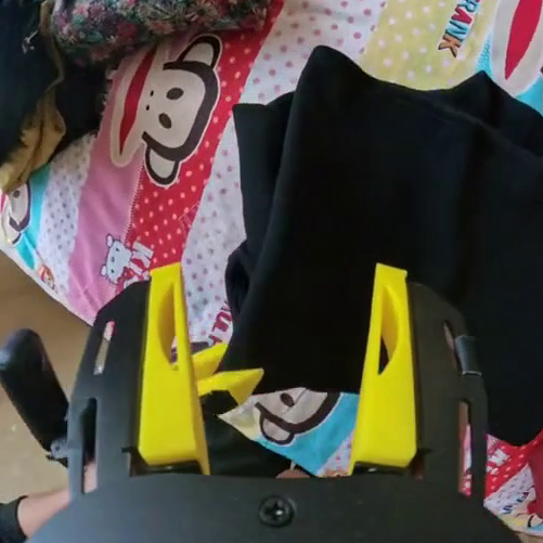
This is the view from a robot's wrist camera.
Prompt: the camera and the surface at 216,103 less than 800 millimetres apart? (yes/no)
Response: Yes.

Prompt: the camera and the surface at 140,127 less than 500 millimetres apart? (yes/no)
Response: Yes.

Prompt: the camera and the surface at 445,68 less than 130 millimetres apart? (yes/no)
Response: No.

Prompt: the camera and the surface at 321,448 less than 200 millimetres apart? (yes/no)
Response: No.

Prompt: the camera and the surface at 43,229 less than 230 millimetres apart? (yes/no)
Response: No.

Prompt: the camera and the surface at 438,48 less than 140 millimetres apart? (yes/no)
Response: No.

